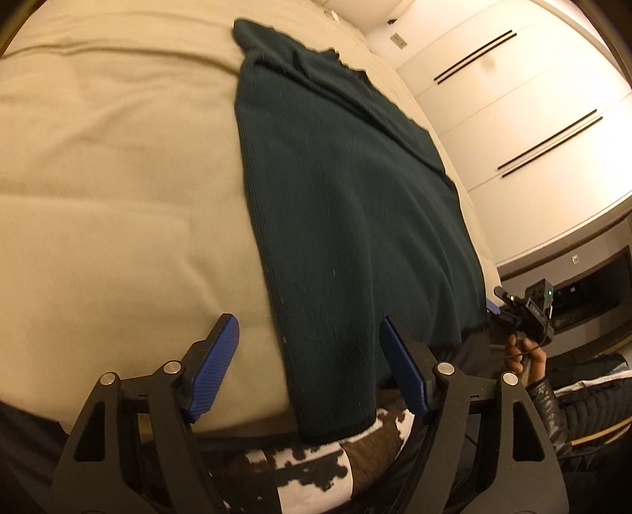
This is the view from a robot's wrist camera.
### What depth does the camera see the beige bed @ (118, 178) at?
around 104 millimetres

### Is the spot at (227, 183) farther from the camera than the dark green sweater @ (347, 198)? True or false?
false

### please estimate depth for the spot at (435, 207)
around 320 millimetres

### How do the spot at (176, 241) and the spot at (318, 148) compare, which is closer to the camera?
the spot at (176, 241)

### Is it the case that the spot at (254, 168) lies farther from the camera than the spot at (125, 179)? True or false?
true

### What distance is the spot at (480, 402) from the camera at?
around 53 millimetres

### If you measured straight from the beige bed @ (118, 178) to the dark green sweater @ (347, 198) with a ruler, what would you get?
around 168 millimetres

